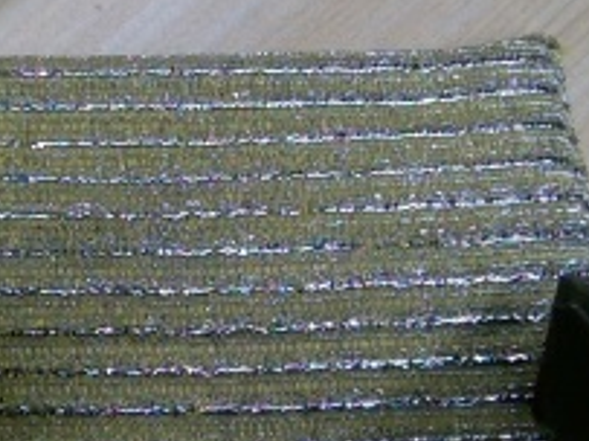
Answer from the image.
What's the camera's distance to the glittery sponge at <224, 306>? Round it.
11 centimeters
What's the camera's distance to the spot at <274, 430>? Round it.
10 centimeters
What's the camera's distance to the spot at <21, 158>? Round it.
11 centimeters
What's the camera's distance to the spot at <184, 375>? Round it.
10 centimeters
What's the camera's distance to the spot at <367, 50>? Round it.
13 centimeters
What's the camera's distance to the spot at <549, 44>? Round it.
13 centimeters
